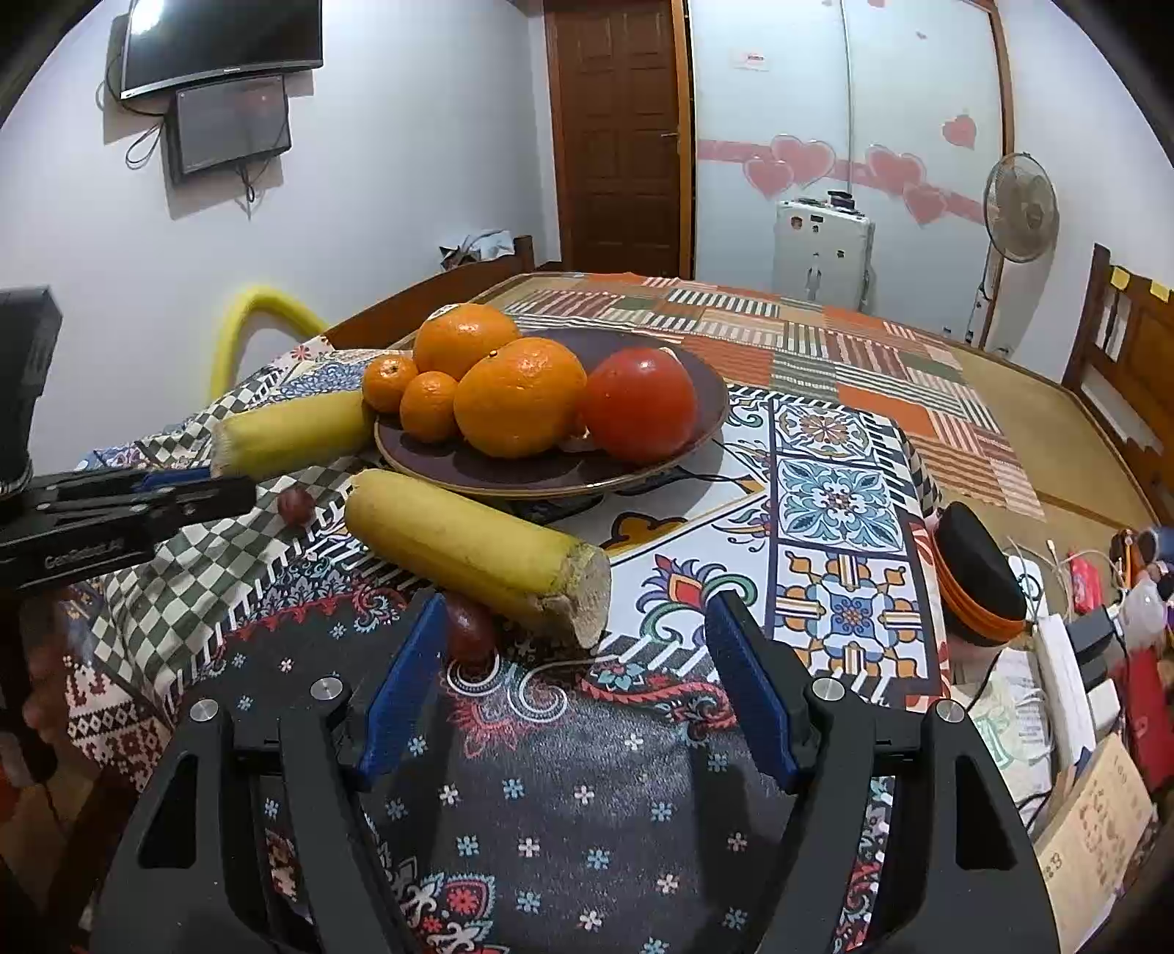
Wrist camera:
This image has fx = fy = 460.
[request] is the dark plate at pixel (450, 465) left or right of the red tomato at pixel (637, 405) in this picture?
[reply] Left.
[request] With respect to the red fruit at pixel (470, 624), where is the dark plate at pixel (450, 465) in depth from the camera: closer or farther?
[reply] Farther.
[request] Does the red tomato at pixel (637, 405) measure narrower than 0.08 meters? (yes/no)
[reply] Yes.
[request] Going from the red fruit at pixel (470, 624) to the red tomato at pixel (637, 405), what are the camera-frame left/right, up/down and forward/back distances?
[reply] Right: 0.057 meters, up: 0.075 meters and forward: 0.034 meters.
